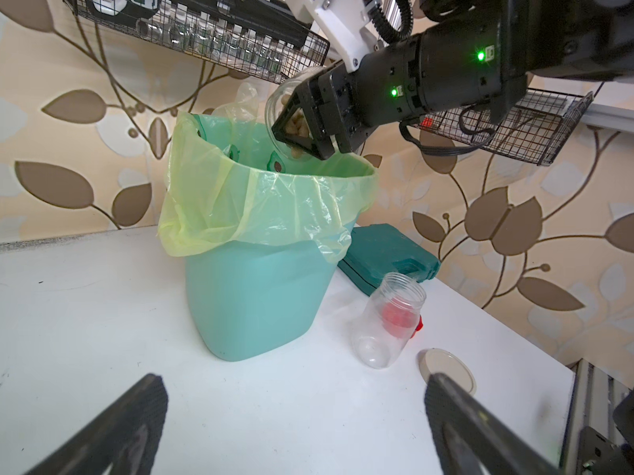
- If this photo were cropped to just its right half, would most of the lid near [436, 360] survive the crop?
Options: no | yes
- yes
- For 'the gripper does not have the lid on its ___ side' to be inaccurate in the camera view, which word goes in the blank, right or left?
Options: right | left
- right
